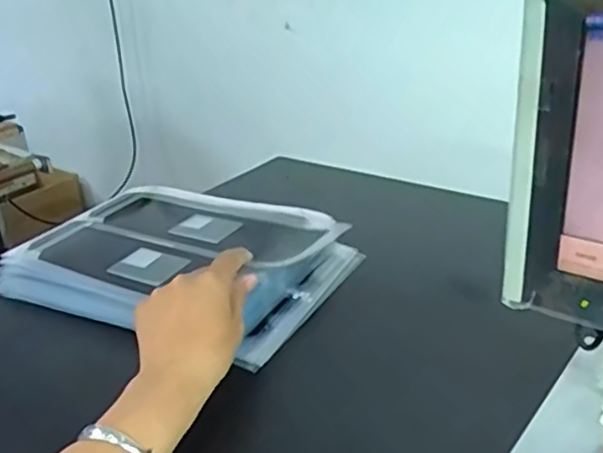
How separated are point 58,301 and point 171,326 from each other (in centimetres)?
21.0

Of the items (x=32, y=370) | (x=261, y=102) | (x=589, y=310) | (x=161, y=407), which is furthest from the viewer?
(x=261, y=102)

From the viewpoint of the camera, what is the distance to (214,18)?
4.864ft

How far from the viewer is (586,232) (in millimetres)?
319

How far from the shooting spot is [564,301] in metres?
0.337

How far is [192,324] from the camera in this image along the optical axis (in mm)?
449

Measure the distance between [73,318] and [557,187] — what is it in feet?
1.489

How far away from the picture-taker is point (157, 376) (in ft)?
1.413

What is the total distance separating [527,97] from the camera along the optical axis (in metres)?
0.308

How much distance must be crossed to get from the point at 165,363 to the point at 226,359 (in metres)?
0.046

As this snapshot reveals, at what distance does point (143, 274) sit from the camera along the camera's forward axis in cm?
62.2

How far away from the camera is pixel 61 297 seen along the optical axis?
0.612m

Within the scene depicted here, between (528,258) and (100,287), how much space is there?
0.414 meters

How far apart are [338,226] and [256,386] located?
0.208m

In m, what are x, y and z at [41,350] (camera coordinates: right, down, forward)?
(-0.233, 0.111, 0.575)

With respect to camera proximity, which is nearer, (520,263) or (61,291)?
(520,263)

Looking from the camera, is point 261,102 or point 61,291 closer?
point 61,291

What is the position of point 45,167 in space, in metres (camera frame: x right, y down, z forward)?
(-0.494, -0.115, 1.237)

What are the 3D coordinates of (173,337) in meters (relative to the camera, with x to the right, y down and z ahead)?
(-0.089, 0.077, 0.449)

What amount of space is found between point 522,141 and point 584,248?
6.1 cm

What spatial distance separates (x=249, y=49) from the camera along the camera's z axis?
5.251ft

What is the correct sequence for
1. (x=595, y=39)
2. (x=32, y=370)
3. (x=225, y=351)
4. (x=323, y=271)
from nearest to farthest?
(x=595, y=39), (x=225, y=351), (x=32, y=370), (x=323, y=271)

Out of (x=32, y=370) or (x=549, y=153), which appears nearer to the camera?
(x=549, y=153)
